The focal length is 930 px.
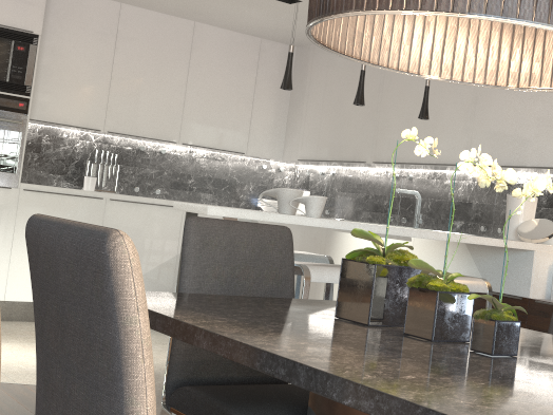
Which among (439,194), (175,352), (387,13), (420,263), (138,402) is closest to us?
(138,402)

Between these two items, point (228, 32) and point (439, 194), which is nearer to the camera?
point (439, 194)

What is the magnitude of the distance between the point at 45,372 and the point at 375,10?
0.88 metres

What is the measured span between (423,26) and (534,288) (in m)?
3.53

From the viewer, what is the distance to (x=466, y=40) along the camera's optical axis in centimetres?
195

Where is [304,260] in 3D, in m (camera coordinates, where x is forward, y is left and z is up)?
(5.09, -0.15, -0.28)

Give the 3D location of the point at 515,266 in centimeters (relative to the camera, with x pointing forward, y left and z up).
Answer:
(523, -136, -35)

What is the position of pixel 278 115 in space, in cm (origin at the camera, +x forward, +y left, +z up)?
(844, -2, 82)

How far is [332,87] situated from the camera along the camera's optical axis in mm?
7882

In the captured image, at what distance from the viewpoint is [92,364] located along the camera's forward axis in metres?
1.23

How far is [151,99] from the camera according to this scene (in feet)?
25.9

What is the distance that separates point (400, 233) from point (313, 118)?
3.57m

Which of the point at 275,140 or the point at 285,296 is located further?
the point at 275,140

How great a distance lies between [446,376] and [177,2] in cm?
618

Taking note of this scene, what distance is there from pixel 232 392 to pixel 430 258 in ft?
11.2

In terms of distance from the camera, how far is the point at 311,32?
7.00 ft

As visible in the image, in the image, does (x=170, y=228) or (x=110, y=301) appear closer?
(x=110, y=301)

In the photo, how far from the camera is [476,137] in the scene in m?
6.19

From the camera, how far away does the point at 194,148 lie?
27.3 ft

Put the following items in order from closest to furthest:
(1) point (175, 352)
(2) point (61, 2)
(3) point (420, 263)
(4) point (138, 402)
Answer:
1. (4) point (138, 402)
2. (3) point (420, 263)
3. (1) point (175, 352)
4. (2) point (61, 2)

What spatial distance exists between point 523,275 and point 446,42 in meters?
3.40

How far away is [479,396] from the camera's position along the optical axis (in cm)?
141

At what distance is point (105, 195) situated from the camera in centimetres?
750
